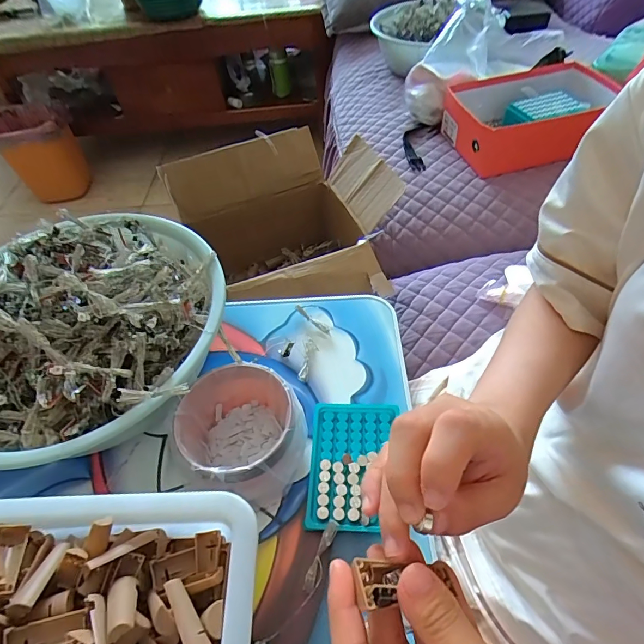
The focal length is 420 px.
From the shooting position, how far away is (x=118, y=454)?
467 millimetres

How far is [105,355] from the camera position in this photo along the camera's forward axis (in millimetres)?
429

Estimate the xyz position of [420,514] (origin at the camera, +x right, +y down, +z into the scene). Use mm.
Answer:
(43, 84, 185)

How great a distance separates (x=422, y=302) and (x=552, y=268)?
1.216 feet

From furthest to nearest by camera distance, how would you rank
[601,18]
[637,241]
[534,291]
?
1. [601,18]
2. [534,291]
3. [637,241]

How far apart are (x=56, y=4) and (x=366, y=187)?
1517 mm

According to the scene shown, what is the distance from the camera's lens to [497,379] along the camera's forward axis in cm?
29.6

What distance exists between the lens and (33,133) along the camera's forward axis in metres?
1.401

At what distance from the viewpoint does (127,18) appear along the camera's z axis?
4.430 ft

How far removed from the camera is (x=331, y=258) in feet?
2.074

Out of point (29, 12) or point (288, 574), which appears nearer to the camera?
point (288, 574)

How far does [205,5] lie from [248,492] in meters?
1.446

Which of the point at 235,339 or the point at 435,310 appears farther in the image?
the point at 435,310

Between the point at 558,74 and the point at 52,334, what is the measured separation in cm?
98.6

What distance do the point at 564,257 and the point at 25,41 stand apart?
5.773ft

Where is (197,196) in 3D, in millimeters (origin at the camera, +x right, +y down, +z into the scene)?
(-207, -208, 708)

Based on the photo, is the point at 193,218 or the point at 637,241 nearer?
the point at 637,241

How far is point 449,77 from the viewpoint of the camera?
835mm

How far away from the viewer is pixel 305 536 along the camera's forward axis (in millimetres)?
410

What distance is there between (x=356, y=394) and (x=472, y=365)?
0.147 meters

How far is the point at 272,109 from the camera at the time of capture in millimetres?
1605

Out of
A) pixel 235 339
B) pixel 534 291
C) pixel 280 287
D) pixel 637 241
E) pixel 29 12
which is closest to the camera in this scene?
pixel 637 241

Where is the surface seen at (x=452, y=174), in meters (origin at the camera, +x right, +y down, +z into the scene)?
(0.252, -0.285, 0.819)
